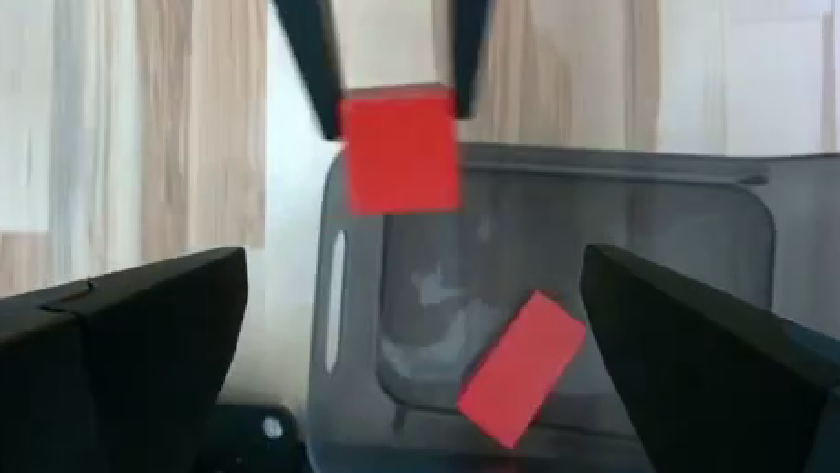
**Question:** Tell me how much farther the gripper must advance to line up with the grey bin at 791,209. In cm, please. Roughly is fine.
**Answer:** ~14 centimetres

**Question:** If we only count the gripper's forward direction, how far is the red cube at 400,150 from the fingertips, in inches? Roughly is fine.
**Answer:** ~2 inches

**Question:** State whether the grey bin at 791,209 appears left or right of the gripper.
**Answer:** right

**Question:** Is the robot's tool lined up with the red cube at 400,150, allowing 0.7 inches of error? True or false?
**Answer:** true

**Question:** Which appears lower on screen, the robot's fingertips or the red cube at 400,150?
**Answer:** the robot's fingertips

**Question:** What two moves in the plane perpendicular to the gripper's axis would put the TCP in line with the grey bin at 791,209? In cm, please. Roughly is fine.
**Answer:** right: 18 centimetres, down: 5 centimetres

